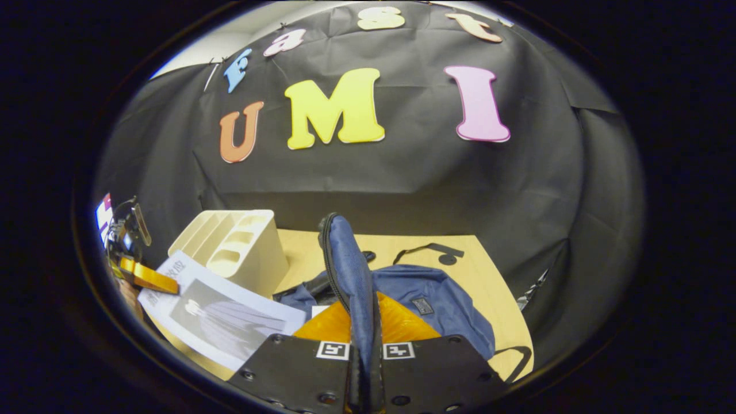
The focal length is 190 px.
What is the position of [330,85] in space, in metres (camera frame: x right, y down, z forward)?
(-0.114, -0.515, 0.452)

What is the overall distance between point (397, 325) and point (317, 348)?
49 mm

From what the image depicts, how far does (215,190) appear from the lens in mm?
774

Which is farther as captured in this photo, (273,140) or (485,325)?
(273,140)

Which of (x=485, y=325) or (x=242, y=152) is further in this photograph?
(x=242, y=152)

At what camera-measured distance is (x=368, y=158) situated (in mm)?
532

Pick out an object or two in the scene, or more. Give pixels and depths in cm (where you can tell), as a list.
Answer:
- wooden tabletop (478, 275): 41.5 cm
- schoolbag (443, 305)
- cream plastic slotted bookshelf (229, 252): 33.4 cm

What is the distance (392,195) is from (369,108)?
309mm

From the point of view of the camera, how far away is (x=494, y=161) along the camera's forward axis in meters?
0.415

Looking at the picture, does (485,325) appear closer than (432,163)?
Yes

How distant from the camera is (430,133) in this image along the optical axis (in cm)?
44.3

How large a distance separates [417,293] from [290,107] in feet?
2.464

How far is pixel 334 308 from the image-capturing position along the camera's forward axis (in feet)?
0.372

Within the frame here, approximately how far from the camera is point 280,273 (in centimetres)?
44.4

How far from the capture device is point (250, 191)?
0.700m

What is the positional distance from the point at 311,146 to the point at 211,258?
0.488 meters

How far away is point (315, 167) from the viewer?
59.2cm

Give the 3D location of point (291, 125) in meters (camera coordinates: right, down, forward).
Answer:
(-0.262, -0.398, 0.548)
